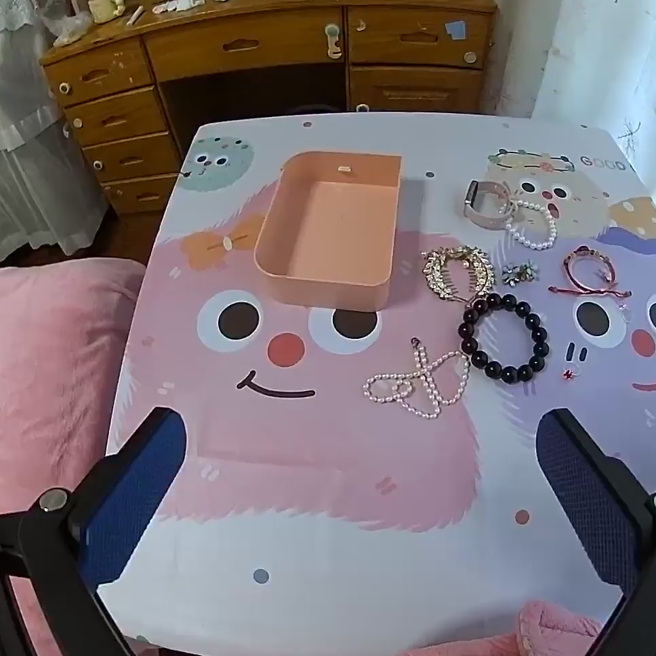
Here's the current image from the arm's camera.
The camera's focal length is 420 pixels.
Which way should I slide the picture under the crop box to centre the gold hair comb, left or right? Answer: left
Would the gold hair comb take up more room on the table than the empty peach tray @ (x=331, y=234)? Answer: no
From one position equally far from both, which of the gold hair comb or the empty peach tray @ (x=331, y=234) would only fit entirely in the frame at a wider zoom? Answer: the empty peach tray
